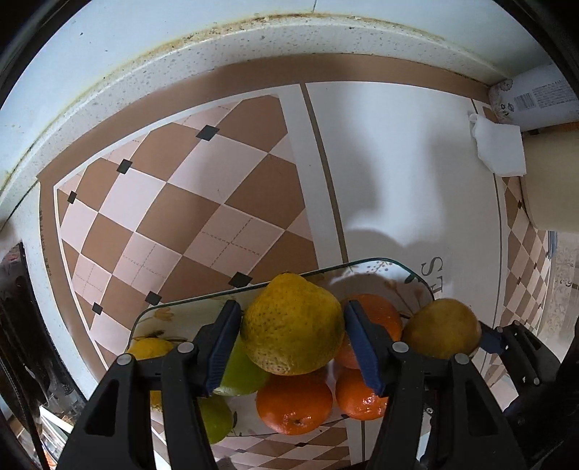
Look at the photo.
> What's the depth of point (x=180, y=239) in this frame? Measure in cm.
roughly 16.0cm
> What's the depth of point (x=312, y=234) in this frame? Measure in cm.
roughly 16.9cm
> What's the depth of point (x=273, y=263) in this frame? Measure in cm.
roughly 16.9cm
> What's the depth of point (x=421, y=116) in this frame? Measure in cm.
roughly 16.2cm
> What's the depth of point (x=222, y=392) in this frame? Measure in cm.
roughly 12.5cm
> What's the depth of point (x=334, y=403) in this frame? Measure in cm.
roughly 17.5cm
